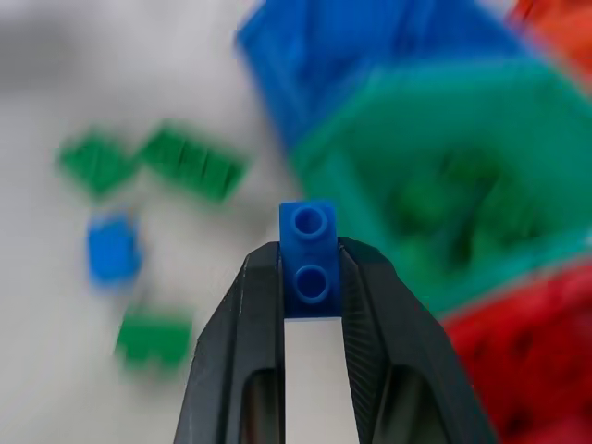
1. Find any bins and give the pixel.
(444,175)
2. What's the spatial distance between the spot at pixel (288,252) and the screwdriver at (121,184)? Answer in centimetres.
Not found
